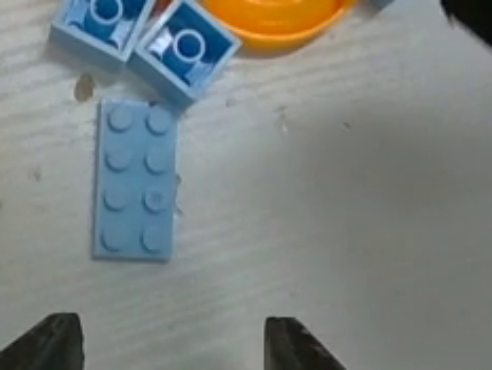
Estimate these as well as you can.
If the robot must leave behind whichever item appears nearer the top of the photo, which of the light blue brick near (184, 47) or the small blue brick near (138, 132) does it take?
The small blue brick
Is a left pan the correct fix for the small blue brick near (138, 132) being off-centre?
Yes
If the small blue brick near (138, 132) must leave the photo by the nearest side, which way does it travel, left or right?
Left
